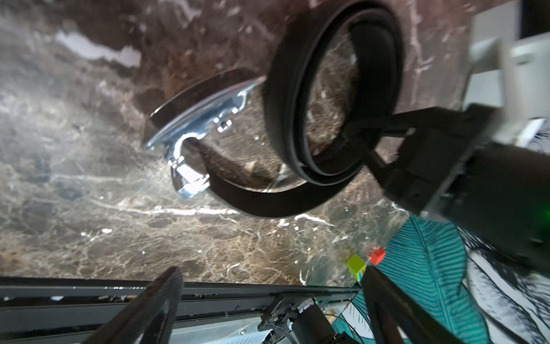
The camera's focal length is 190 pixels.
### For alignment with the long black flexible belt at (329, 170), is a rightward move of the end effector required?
Yes

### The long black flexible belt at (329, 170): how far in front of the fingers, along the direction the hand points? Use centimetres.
9.0 cm

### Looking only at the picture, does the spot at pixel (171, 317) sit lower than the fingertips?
Yes

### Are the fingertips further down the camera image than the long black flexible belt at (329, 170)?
Yes

